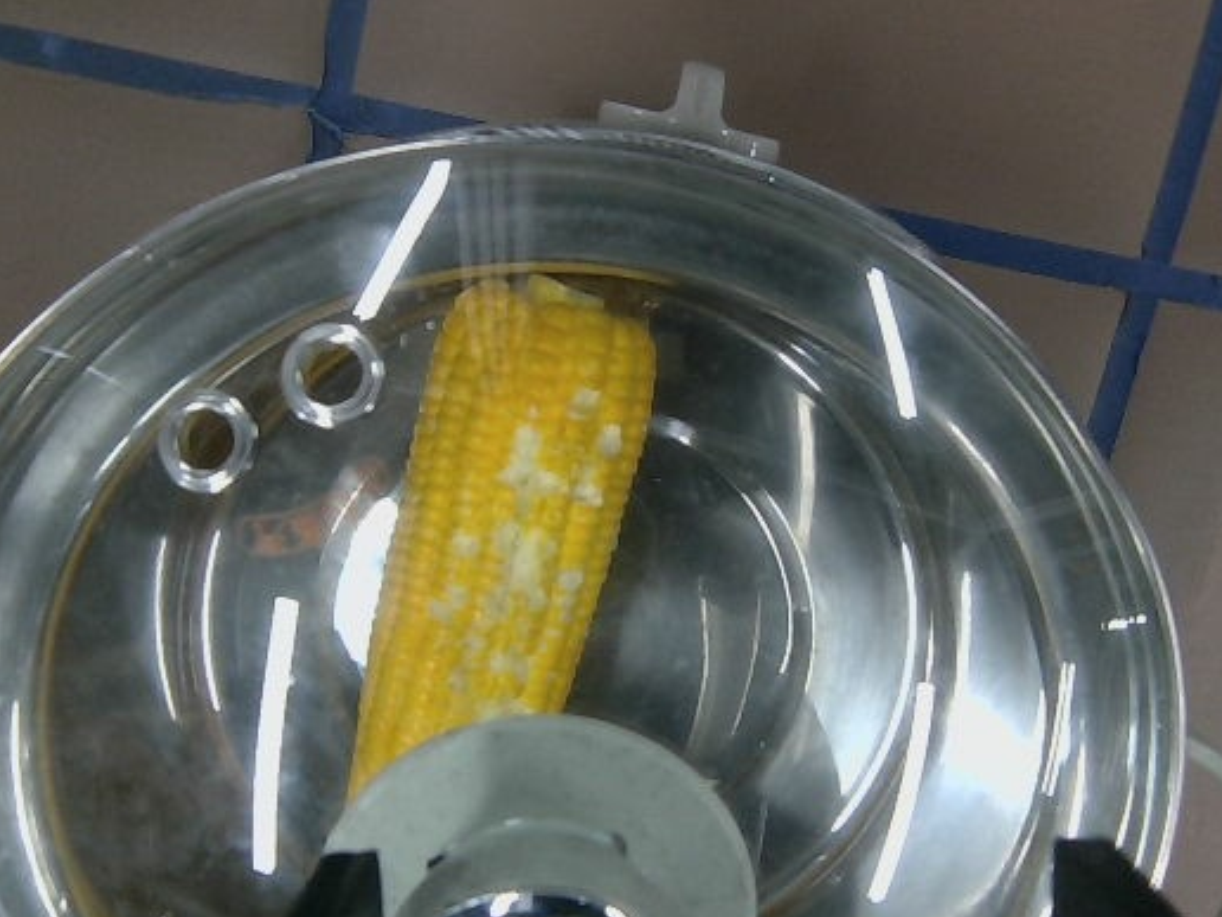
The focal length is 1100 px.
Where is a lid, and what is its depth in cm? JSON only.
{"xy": [884, 612], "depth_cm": 28.4}
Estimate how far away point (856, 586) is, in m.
0.288
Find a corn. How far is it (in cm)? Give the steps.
Location: (541, 375)
Opposite edges: (399, 525), (604, 572)
Apparent span = sqrt((604 - 399)^2 + (572 - 525)^2) = 210 px
Physical span ≈ 4.8 cm
Distance = focal length * physical span / apparent span = 1100 * 4.8 / 210 = 25.1 cm
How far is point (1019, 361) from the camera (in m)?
0.208
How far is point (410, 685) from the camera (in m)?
0.256
